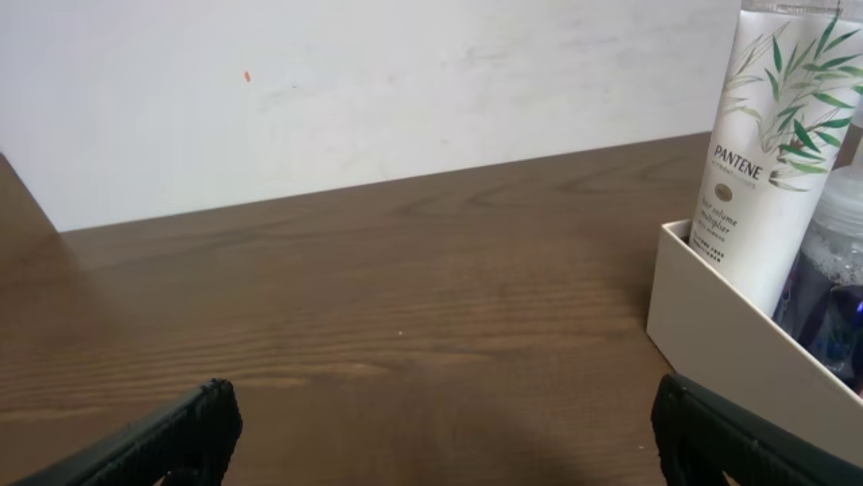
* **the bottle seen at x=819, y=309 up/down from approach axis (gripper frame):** 2.2 inches down
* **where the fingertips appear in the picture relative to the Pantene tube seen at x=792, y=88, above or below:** below
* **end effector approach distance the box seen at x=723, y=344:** 4.4 inches
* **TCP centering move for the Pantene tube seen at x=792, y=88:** 6.0 inches to the right, 2.0 inches up
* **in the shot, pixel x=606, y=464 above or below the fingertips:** below
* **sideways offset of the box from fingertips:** 6.0 inches to the right
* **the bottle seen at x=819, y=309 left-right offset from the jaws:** 7.8 inches to the right
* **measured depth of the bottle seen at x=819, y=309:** 8.7 inches
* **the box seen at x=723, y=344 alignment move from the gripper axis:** 6.0 inches to the right, 3.0 inches down
